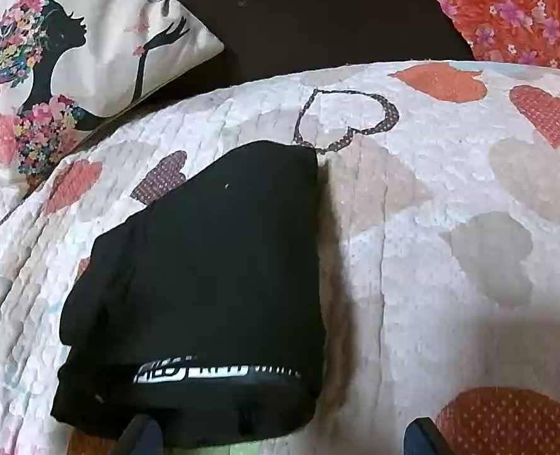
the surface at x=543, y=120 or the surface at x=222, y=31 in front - the surface at x=543, y=120
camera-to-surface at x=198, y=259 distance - 21 cm
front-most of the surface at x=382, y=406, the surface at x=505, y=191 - the surface at x=382, y=406
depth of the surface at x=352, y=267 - 24 cm
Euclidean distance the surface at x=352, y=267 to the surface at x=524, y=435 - 14 cm
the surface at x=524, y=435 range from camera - 14 cm
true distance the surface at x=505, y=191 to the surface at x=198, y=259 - 21 cm
